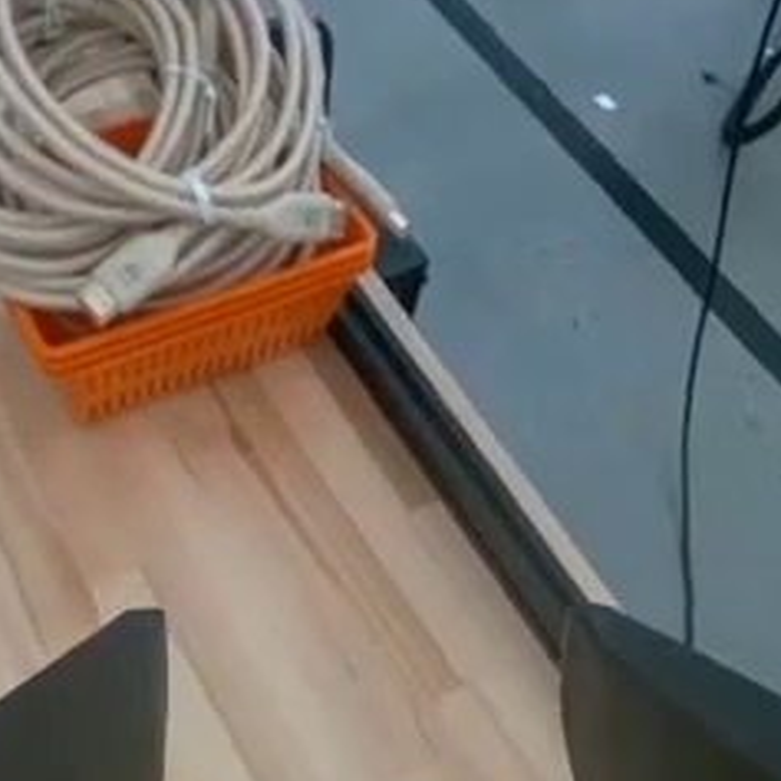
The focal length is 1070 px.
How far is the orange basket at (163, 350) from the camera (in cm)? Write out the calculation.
Real span: about 15.2 cm
Edge pixels: (45, 372), (372, 232)
Span in pixels = sqrt((372 - 45)^2 + (372 - 232)^2) = 356 px
Distance from the camera = focal length * real span / span in pixels = 1070 * 15.2 / 356 = 45.7 cm
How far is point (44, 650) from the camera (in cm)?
41.8
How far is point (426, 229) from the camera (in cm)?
172.0
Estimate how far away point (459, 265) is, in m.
1.68
